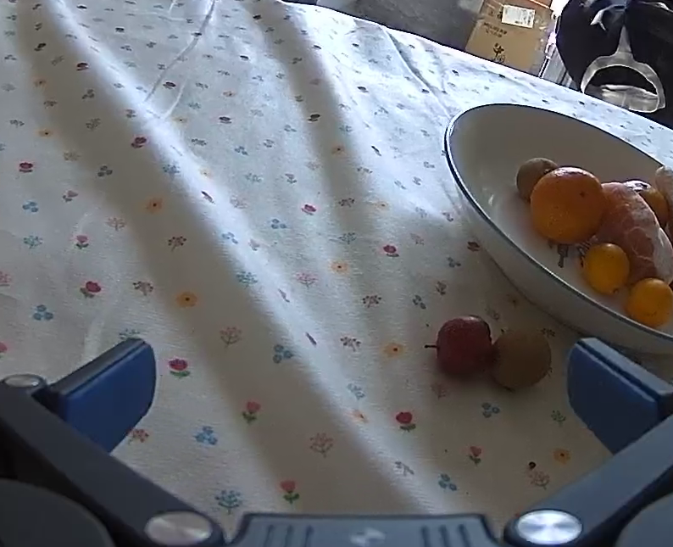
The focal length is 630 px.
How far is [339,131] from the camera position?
35.6cm

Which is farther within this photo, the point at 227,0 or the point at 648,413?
the point at 227,0

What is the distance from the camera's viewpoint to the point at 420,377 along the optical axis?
0.246m

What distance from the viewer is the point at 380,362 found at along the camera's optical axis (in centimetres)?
24.6

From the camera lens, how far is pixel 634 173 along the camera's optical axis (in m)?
0.390

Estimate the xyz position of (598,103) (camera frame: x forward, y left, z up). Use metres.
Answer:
(0.573, -0.262, 0.165)

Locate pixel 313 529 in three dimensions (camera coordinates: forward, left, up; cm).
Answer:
(6.1, 0.3, -2.6)

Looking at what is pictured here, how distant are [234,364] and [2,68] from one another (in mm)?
232

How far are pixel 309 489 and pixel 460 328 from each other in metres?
0.089

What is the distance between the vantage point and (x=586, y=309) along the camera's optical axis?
0.252 meters

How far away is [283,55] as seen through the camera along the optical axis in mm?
427

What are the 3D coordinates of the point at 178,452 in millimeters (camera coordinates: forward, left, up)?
(192, 50, -58)

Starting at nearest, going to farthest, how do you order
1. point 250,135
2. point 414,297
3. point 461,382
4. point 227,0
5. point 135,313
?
point 135,313 → point 461,382 → point 414,297 → point 250,135 → point 227,0

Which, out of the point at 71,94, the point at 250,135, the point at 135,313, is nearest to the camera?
the point at 135,313

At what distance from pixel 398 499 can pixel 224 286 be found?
103 mm

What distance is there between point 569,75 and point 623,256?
1107 millimetres

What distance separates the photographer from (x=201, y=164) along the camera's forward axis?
12.02 inches

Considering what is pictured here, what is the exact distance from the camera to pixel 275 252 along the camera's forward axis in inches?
10.90

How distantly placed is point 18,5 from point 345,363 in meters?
0.335

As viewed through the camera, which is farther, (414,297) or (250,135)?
(250,135)

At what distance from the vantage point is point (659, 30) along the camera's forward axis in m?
1.111

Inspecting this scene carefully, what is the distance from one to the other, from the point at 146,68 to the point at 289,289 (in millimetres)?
192
